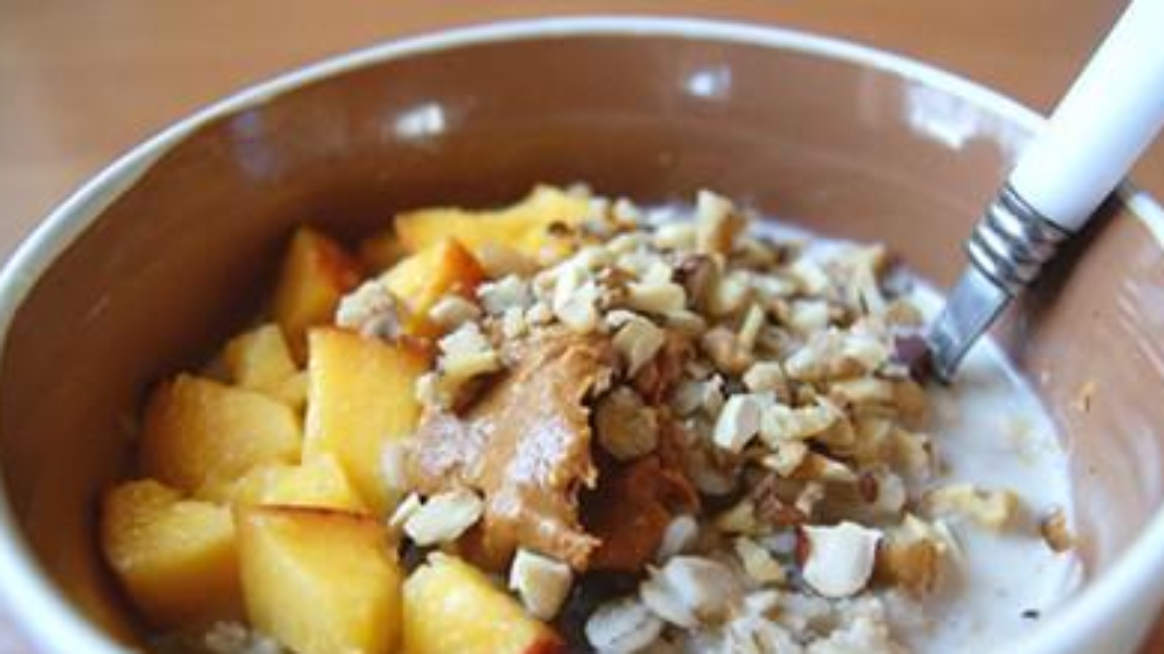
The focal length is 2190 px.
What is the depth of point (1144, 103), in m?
0.254
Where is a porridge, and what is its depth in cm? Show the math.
Location: (586, 485)
Edges: (102, 503), (1061, 476)
Size in pixels = sqrt((1061 - 102)^2 + (503 - 476)^2) = 959 px
Physical size: about 11.2 cm
Distance from the camera = focal length * physical size / size in pixels = 2190 * 11.2 / 959 = 25.6 cm
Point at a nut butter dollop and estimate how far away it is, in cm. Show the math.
Location: (520, 452)
Edges: (485, 565), (562, 332)
Size in pixels = sqrt((562 - 485)^2 + (565 - 332)^2) = 245 px
Physical size: about 2.8 cm
Distance from the camera = focal length * physical size / size in pixels = 2190 * 2.8 / 245 = 25.0 cm
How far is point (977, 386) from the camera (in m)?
0.286
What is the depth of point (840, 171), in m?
0.311
